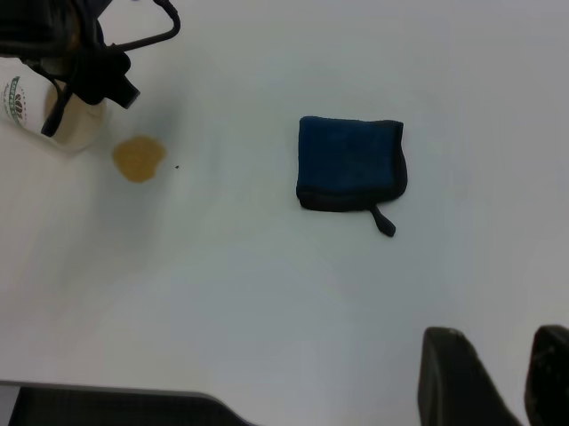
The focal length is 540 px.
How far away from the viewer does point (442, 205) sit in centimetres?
55.6

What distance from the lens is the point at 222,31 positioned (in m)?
0.722

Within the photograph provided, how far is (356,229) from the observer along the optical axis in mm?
547

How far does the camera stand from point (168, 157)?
61.2cm

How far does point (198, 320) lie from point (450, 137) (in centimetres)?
33.8

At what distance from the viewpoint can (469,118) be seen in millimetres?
616

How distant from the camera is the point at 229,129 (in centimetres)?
62.9

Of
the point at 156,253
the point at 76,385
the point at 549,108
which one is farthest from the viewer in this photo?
the point at 549,108

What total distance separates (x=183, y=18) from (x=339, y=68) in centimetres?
23.3

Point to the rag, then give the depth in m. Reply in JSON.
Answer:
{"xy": [351, 165], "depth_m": 0.568}

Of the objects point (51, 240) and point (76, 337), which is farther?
point (51, 240)

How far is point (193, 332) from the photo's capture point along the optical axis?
499mm

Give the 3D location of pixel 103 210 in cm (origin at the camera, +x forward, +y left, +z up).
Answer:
(57.8, 18.7, 0.7)

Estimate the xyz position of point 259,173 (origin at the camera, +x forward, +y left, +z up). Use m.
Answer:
(0.592, 0.023, 0.049)

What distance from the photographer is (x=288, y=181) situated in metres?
0.584

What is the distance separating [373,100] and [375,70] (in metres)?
0.050

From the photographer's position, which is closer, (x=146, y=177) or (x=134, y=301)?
(x=134, y=301)

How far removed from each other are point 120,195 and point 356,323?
0.941 feet
